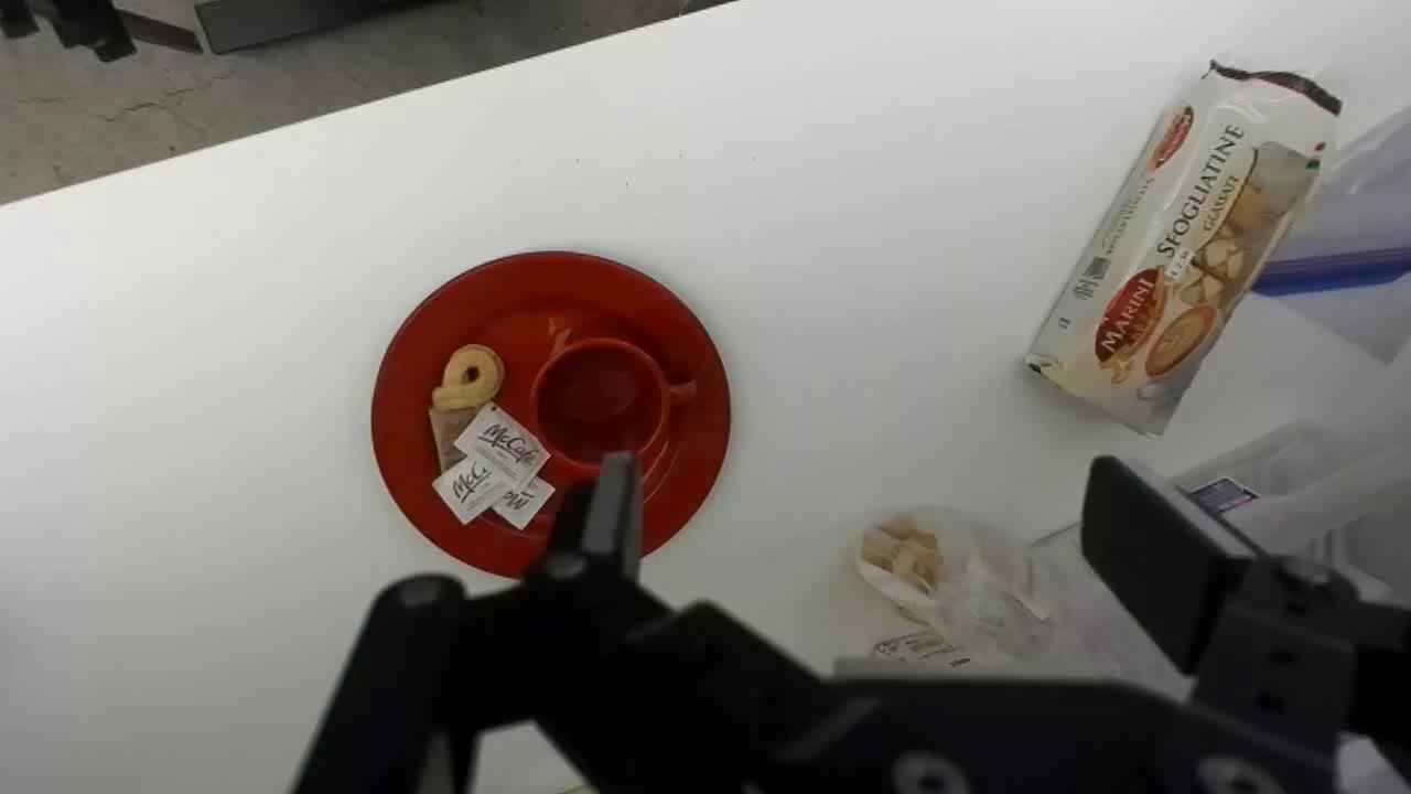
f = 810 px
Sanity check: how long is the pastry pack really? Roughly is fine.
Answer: 27 cm
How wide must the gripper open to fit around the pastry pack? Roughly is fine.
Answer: 12 cm
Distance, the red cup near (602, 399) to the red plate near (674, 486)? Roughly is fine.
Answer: 9 cm
